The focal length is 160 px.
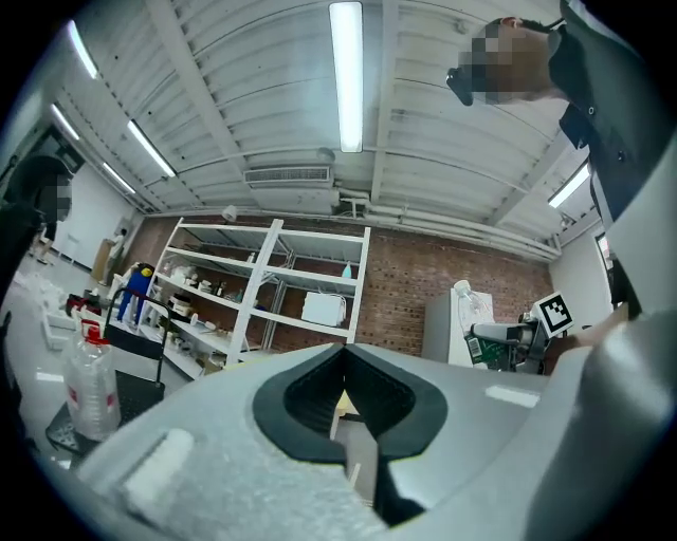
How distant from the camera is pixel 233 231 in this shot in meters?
1.74

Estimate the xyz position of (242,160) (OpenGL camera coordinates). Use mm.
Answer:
(-1347, 1507, -1781)

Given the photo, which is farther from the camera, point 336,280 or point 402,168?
point 402,168

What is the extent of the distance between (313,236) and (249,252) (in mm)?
1322

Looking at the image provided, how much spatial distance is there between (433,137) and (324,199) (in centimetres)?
143.2

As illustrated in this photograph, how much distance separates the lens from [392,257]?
2071mm

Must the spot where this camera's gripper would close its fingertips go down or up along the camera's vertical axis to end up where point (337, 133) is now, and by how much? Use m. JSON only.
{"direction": "up", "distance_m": 1.477}

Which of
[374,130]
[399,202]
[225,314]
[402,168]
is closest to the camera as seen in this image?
[374,130]

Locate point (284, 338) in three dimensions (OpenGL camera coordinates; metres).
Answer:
(-0.652, -0.845, -1.740)

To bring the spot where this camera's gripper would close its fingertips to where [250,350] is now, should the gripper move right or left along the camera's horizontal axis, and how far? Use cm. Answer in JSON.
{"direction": "left", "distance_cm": 91.0}

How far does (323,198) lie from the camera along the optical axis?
1963mm

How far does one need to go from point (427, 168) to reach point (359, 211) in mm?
1061

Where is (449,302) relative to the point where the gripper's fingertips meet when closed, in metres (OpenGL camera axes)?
(0.966, -0.260, -1.126)

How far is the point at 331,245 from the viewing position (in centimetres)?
165.2

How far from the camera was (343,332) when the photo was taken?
116.7 cm

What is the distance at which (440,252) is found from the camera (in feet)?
6.76

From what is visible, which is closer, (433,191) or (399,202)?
(433,191)

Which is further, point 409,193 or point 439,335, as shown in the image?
point 409,193

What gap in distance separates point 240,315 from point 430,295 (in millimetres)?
2110

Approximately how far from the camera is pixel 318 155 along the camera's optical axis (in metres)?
1.32

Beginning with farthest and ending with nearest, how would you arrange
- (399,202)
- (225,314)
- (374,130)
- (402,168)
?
(399,202) > (225,314) > (402,168) > (374,130)

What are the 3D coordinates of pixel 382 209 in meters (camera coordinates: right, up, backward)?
(0.531, 0.712, -1.859)

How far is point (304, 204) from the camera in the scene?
83.58 inches

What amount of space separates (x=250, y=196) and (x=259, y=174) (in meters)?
0.98

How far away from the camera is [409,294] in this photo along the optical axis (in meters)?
1.88

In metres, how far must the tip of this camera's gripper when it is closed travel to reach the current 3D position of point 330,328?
1.15

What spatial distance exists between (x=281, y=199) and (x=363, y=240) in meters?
1.41
